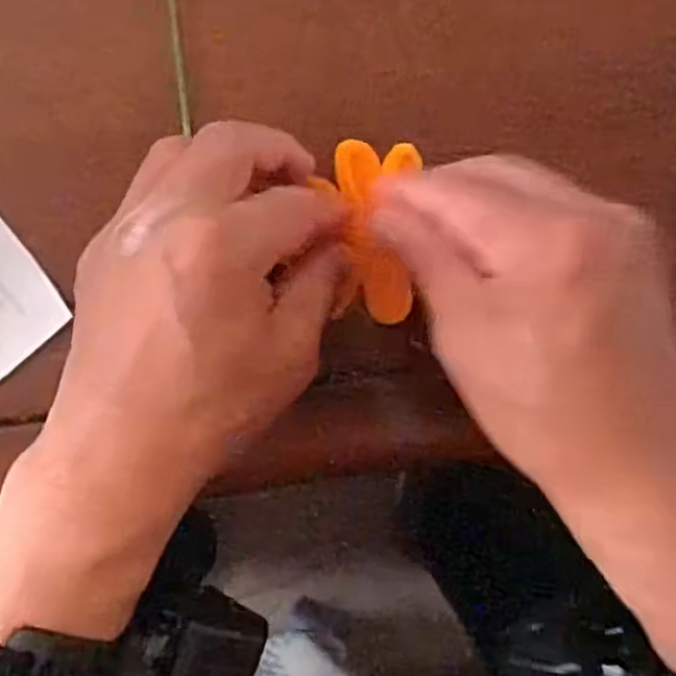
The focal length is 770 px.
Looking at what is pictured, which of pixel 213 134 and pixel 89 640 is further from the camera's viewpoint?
pixel 213 134

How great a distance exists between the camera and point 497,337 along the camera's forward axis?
253 millimetres

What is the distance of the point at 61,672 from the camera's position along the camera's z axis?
0.24 metres

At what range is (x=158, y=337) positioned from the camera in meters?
0.24

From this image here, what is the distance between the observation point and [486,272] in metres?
0.25

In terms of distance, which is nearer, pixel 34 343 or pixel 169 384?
pixel 169 384

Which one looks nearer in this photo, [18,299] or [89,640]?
[89,640]

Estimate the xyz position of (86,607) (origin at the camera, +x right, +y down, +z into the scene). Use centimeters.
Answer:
(-7.8, 8.3, 24.2)

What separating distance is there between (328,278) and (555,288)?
0.10 m

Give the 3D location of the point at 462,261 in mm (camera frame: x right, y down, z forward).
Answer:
(42, -26, 259)

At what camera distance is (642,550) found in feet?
0.81

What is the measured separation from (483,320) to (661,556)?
91 millimetres

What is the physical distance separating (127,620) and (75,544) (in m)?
0.04

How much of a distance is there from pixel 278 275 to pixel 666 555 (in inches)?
6.05

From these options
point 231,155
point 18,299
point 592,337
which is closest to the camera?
point 592,337

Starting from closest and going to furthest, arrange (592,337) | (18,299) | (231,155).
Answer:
(592,337) → (231,155) → (18,299)

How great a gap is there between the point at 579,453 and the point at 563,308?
0.149 feet

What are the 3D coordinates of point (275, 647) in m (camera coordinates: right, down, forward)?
(-0.062, 0.306, 0.789)

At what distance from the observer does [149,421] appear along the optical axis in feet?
0.79

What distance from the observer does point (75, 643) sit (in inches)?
9.55

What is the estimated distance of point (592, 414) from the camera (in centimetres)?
23.3

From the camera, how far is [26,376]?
322 millimetres
